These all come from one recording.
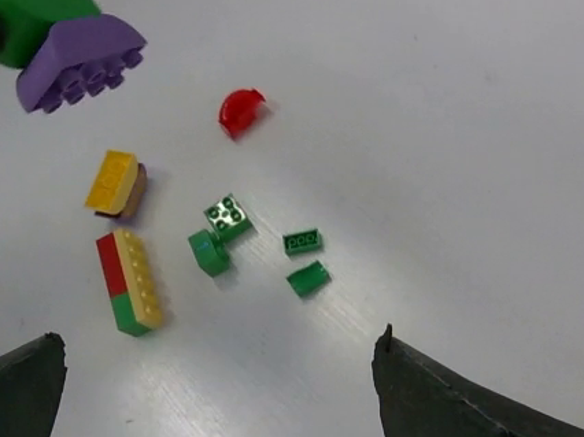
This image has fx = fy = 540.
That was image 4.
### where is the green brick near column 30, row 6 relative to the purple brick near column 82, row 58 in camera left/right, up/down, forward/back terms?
1.8 cm left, 1.7 cm up and 1.0 cm back

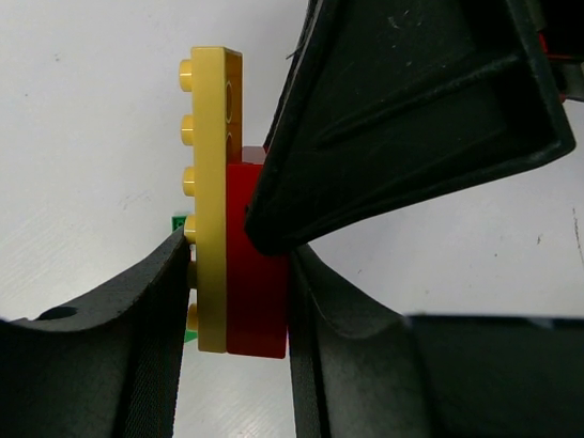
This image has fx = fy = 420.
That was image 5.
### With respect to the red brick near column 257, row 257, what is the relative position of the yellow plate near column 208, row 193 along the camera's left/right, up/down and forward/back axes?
1.4 cm left, 1.9 cm up and 0.3 cm back

